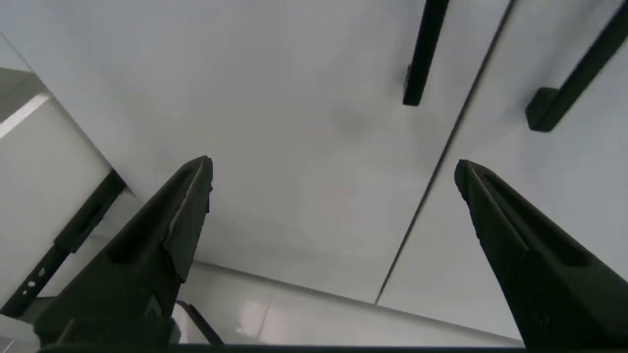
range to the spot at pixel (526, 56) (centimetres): 17.6
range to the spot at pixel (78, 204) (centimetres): 37.6
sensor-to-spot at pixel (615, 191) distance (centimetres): 23.1
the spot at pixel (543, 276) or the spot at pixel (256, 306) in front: spot at pixel (543, 276)
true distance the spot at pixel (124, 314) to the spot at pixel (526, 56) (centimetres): 21.5
